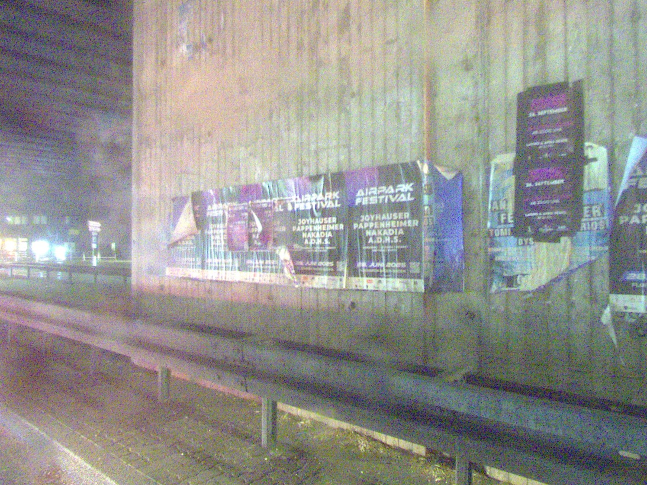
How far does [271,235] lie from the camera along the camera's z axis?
3.58m

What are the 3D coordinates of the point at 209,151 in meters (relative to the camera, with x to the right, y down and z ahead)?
(-1.10, -0.85, 4.11)

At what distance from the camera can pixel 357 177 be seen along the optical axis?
3.06 meters

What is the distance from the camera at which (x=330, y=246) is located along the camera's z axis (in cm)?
320

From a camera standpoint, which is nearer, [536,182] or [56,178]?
[536,182]

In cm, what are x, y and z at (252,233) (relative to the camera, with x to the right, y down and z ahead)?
(-61, -7, 370)

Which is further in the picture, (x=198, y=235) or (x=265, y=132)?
(x=198, y=235)

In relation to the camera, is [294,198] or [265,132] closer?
[294,198]

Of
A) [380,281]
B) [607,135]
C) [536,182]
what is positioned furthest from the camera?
[380,281]

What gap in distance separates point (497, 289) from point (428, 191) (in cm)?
71

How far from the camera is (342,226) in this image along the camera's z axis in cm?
316

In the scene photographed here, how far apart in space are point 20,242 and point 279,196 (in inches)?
2425

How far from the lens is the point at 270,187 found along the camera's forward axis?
11.9ft

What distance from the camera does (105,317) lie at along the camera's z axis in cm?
853

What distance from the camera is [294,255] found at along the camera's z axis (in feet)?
11.2

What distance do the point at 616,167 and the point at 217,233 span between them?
3049mm

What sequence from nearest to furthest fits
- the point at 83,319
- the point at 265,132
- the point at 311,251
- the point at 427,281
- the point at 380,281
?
the point at 427,281 < the point at 380,281 < the point at 311,251 < the point at 265,132 < the point at 83,319

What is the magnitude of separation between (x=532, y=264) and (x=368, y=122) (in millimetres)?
1400

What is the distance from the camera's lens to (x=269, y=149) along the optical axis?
361cm

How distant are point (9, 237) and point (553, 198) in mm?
69260

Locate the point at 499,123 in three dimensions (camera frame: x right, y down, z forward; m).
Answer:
(1.01, -0.66, 2.50)

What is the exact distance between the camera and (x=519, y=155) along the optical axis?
245cm

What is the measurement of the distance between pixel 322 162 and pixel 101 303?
31.5 feet
